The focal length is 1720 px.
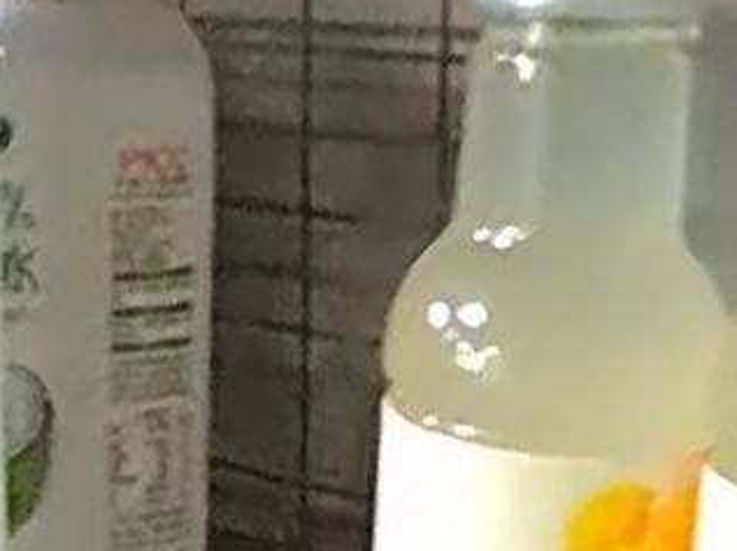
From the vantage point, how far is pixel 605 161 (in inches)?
12.21

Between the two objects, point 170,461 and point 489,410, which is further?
point 170,461

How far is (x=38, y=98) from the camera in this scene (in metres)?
0.419

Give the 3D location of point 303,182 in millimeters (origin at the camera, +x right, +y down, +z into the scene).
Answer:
(-23, -32, 602)

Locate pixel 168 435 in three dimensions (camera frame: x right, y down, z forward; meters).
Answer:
(-0.052, 0.042, 0.446)

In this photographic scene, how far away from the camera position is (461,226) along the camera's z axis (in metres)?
0.316

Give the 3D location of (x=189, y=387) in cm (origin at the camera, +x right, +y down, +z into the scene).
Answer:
(-4.7, 2.9, 44.7)

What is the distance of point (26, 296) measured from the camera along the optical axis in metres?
0.424

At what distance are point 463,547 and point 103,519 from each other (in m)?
0.152

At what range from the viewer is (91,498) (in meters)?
0.433

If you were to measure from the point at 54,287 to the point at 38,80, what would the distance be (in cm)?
5.1

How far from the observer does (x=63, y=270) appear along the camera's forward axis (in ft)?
1.400

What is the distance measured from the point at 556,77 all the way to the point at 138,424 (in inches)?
6.91

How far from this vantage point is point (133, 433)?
43.4 cm

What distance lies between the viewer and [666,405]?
0.986ft

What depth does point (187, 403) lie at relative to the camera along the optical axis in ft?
1.477

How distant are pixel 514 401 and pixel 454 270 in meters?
0.027

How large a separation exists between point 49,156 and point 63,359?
0.051 metres

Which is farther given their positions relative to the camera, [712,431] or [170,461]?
[170,461]

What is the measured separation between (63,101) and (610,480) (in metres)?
0.187
